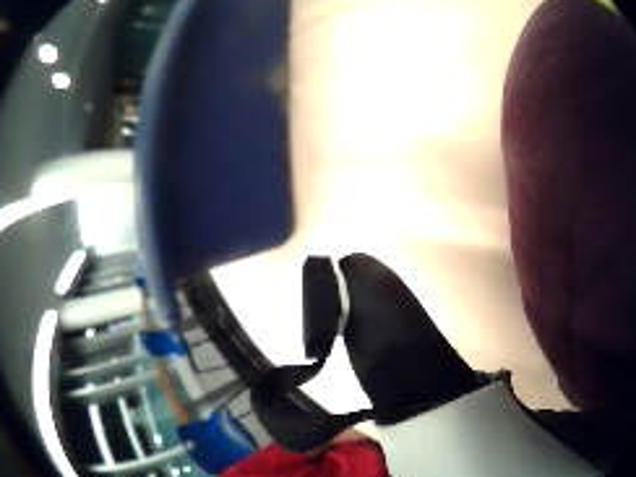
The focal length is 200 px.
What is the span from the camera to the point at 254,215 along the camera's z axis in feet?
0.39

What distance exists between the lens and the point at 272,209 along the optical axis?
12.9cm

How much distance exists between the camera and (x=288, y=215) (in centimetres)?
14.3

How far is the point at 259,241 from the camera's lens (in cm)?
12.6
